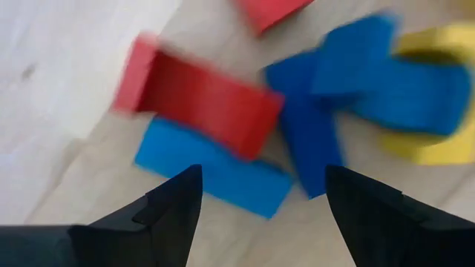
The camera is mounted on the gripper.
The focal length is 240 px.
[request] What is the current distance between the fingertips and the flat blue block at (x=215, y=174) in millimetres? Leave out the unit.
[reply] 22
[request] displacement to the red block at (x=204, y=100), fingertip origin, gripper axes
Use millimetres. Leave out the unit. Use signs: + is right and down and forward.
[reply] -25, -34, +6
